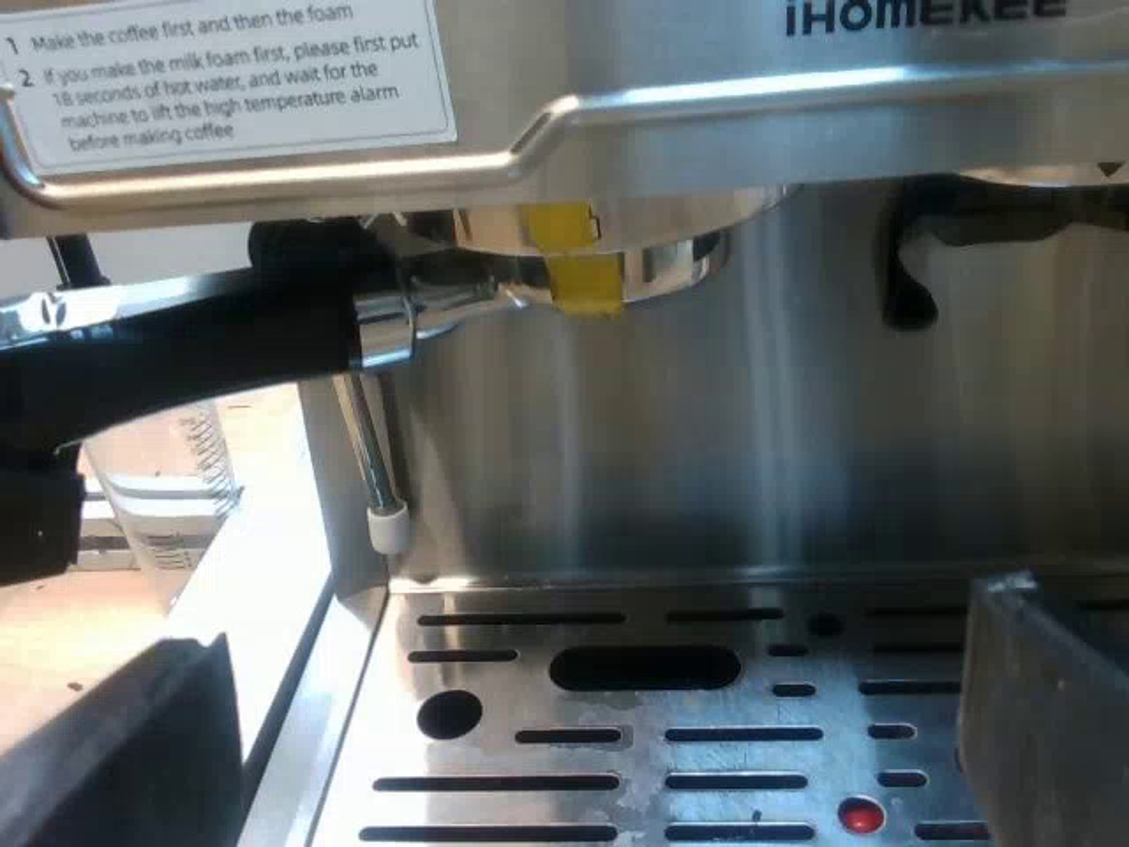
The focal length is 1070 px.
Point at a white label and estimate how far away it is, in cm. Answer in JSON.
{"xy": [150, 83], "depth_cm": 16.8}
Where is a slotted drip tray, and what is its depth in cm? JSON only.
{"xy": [743, 715], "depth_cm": 29.9}
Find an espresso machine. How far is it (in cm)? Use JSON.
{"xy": [699, 325], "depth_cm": 30.8}
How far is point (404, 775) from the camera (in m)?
0.292
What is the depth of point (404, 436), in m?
0.330
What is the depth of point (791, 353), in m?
0.311
